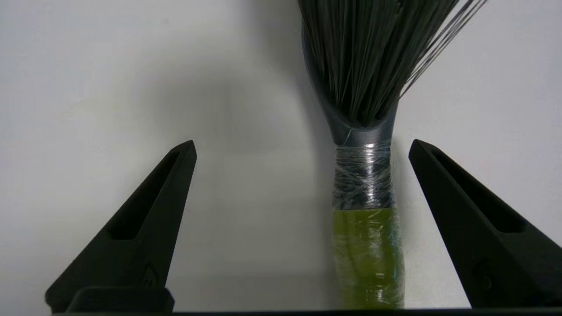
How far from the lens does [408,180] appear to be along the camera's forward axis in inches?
5.54

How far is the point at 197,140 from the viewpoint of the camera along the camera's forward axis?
150 mm

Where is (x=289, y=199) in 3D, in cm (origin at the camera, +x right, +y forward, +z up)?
(0.2, 14.2, -1.9)

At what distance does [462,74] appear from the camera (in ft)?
0.489

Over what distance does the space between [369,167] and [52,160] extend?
164 mm

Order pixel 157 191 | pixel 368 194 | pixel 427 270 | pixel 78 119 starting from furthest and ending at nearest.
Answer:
pixel 78 119 > pixel 427 270 > pixel 368 194 > pixel 157 191

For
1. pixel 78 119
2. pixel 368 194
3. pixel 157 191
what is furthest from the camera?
pixel 78 119

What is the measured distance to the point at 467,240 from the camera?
3.31 inches

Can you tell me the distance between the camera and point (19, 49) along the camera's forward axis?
164 mm

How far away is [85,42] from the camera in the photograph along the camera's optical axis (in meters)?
0.163

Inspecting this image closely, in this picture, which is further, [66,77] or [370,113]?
[66,77]

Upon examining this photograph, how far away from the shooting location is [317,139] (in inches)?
5.77

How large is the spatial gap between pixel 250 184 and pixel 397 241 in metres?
0.073

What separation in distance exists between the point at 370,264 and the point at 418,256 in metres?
0.039

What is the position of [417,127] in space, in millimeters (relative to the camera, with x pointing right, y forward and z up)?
(68, 145, 17)

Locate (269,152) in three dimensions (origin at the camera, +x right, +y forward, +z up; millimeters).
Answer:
(-8, 147, 5)

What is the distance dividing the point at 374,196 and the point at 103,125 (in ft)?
0.476

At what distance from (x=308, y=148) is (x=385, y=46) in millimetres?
63

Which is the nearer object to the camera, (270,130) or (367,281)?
(367,281)

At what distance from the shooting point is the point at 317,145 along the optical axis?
14.6 cm

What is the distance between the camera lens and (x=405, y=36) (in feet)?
0.321

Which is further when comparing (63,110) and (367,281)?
(63,110)

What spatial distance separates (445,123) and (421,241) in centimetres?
6.1
